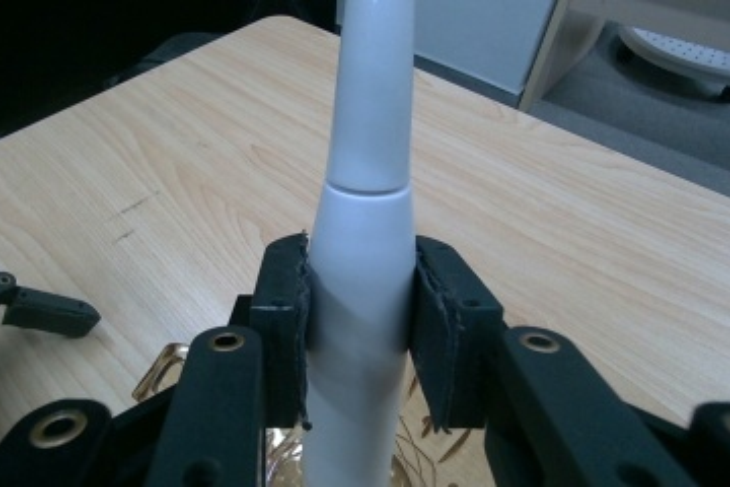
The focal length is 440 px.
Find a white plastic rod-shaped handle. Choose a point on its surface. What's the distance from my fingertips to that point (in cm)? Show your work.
Where the fingertips would meet: pixel (352, 268), depth ≈ 11.2 cm
White plastic rod-shaped handle: pixel (361, 242), depth ≈ 8.3 cm
Ahead = object depth − fingertip depth = 8.3 − 11.2 = -2.9 cm
Right of the fingertips ≈ 0.0 cm
Down from the fingertips ≈ -0.7 cm
Distance = √(ahead² + right² + down²) = √((-2.9)² + 0.0² + (-0.7)²) = 3.0 cm
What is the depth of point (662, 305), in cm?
24.8
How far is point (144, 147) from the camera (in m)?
0.343
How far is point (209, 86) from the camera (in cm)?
39.6
